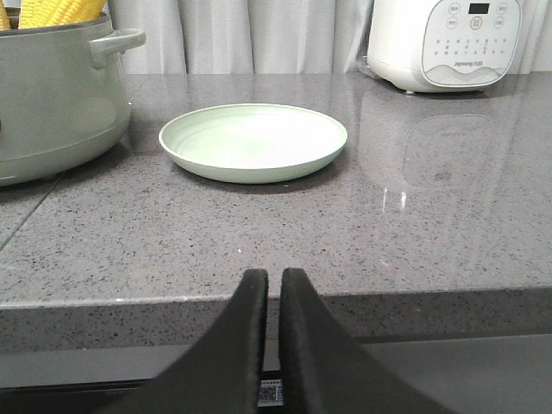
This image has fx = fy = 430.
[request] How far apart are the jaw tips and the cob located at (39, 13) in centimetres? No need to be exact.
[reply] about 41 cm
[request] Is the white plate located at (246, 142) within a radius of 20 cm around the gripper fingertips? Reply YES or NO.
[reply] NO
